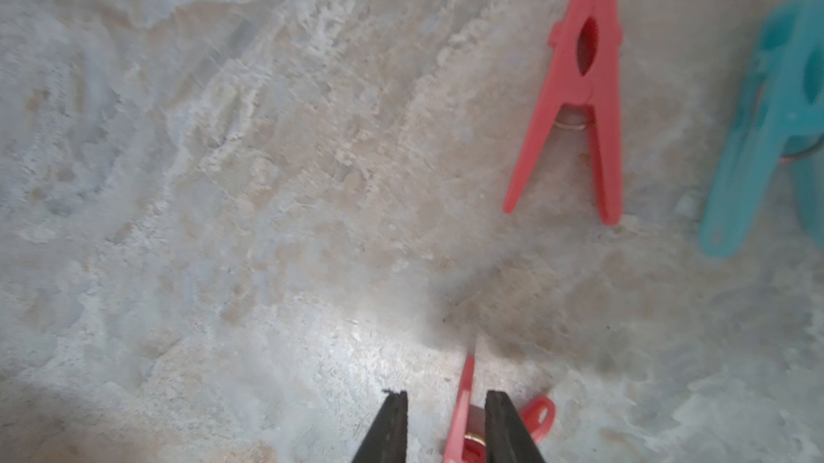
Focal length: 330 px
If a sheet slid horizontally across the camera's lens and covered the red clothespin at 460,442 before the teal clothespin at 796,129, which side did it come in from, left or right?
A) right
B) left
B)
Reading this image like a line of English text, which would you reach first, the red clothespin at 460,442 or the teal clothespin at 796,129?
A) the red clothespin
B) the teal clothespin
A)
